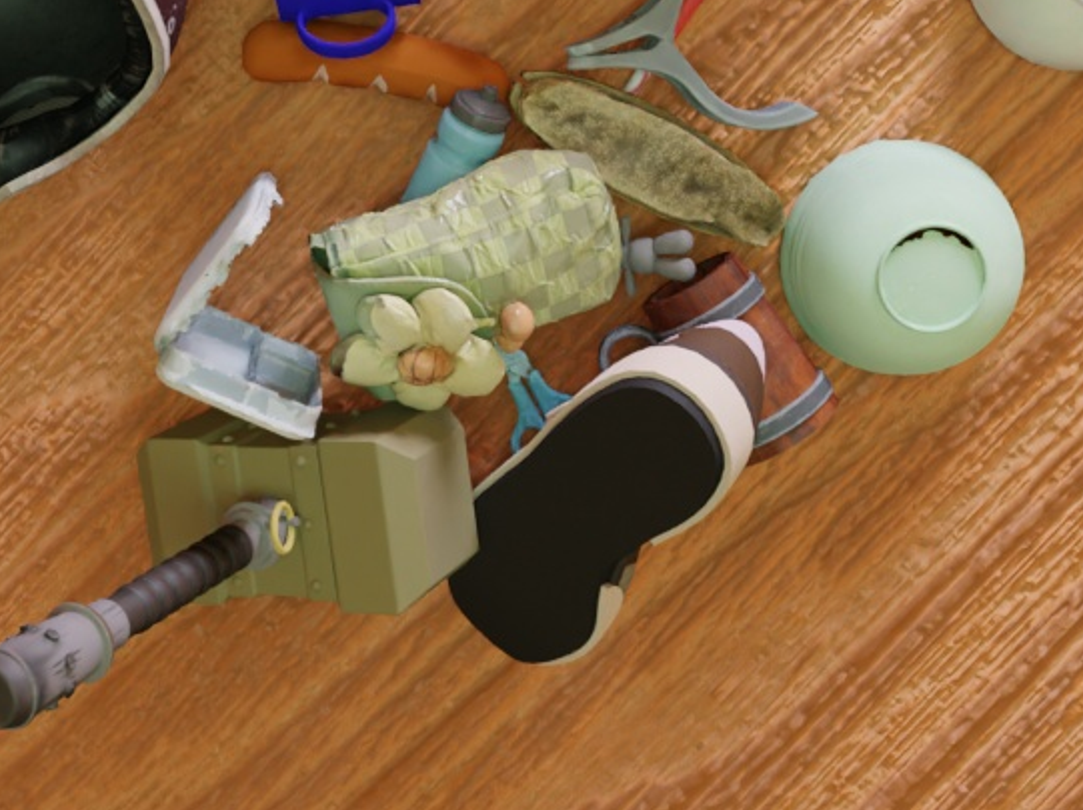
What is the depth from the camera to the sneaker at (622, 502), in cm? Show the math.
Edges: (750, 324), (481, 632)
Physical span across the view ≈ 24.2 cm
Span in pixels = √((750 - 481)² + (632 - 324)²) = 409 px
Focal length ≈ 1840 px
Distance from the camera = focal length · physical span / span in pixels = 1840 · 24.2 / 409 = 108.9 cm
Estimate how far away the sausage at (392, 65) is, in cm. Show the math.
Edges: (241, 45), (511, 79)
Physical span across the view ≈ 16.5 cm
Span in pixels = √((511 - 241)² + (79 - 45)²) = 272 px
Distance from the camera = focal length · physical span / span in pixels = 1840 · 16.5 / 272 = 111.6 cm
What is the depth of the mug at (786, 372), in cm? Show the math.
Edges: (655, 290), (794, 446)
Physical span across the view ≈ 12.7 cm
Span in pixels = √((794 - 655)² + (446 - 290)²) = 209 px
Distance from the camera = focal length · physical span / span in pixels = 1840 · 12.7 / 209 = 111.8 cm
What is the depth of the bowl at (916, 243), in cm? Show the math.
Edges: (778, 257), (1025, 257)
Physical span across the view ≈ 15.0 cm
Span in pixels = 1025 - 778 = 247 px
Distance from the camera = focal length · physical span / span in pixels = 1840 · 15.0 / 247 = 111.7 cm
